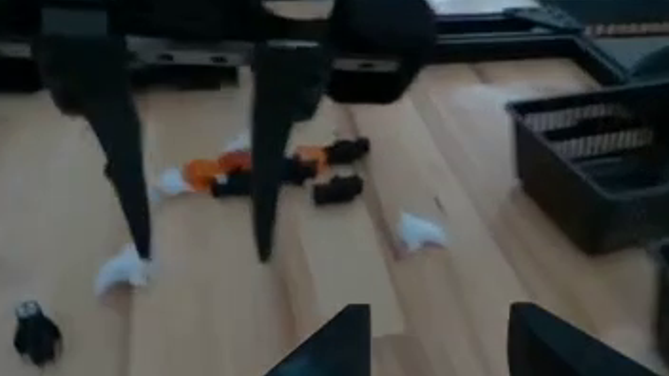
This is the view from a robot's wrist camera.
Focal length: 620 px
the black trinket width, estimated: 2 cm
